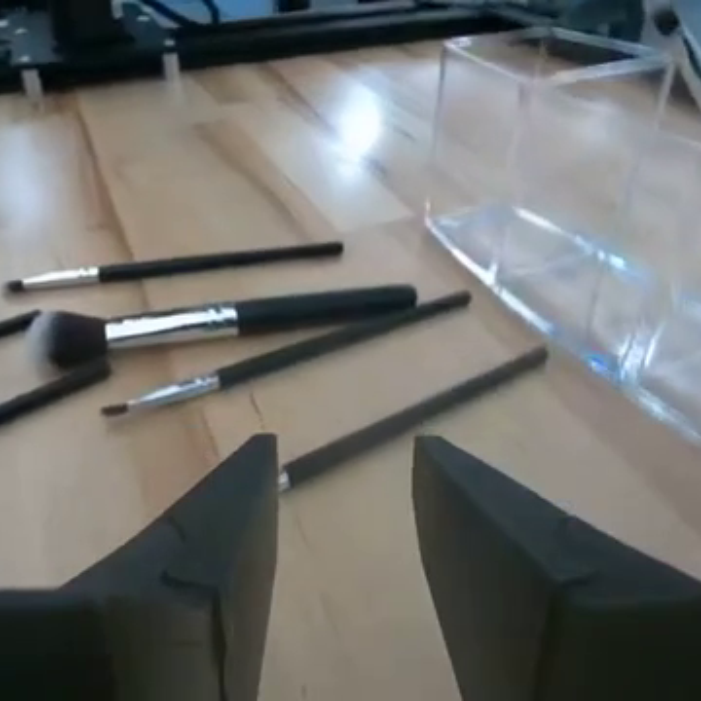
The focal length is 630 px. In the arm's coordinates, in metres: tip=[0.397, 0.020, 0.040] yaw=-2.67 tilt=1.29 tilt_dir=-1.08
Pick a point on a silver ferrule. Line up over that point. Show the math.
Silver ferrule: pixel (203, 322)
Where the gripper would land: (350, 630)
Gap right in the image ≈ -0.044 m
Gap up in the image ≈ 0.109 m
Image right, in the arm's axes = (cos(yaw), sin(yaw)) = (cos(-2.67), sin(-2.67)) = (-0.891, -0.454)
Image up, in the arm's axes = (-sin(yaw), cos(yaw)) = (0.454, -0.891)
Move = gap right * image right + gap up * image up = -0.044 * (-0.891, -0.454) + 0.109 * (0.454, -0.891) = (0.089, -0.077) m
Target = tip + move = (0.397, 0.020) + (0.089, -0.077) = (0.486, -0.057) m
Distance to move = sqrt(0.089^2 + (-0.077)^2) = 0.118 m
Lined up already (within 0.02 m)? 0.118 >= 0.02, so no
